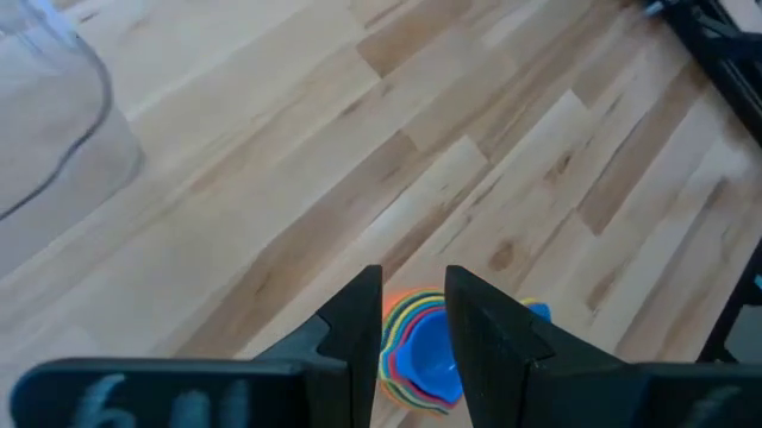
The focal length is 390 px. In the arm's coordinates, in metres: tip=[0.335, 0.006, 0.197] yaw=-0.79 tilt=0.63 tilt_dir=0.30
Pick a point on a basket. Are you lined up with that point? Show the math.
Basket: at (54, 131)
Going straight down, the gripper lands at: (311, 291)
Error right in the image: about -0.183 m
Error up in the image: about 0.108 m
Image right, in the arm's axes = (cos(yaw), sin(yaw)) = (cos(-0.79), sin(-0.79)) = (0.704, -0.710)
Image up, in the arm's axes = (-sin(yaw), cos(yaw)) = (0.710, 0.704)
Move = error right * image right + error up * image up = -0.183 * (0.704, -0.710) + 0.108 * (0.710, 0.704) = (-0.052, 0.206) m
Goal = tip + move = (0.335, 0.006) + (-0.052, 0.206) = (0.283, 0.212) m
Length of the move = sqrt((-0.052)^2 + 0.206^2) = 0.212 m
Lined up (within 0.02 m)? 0.212 >= 0.02, so no
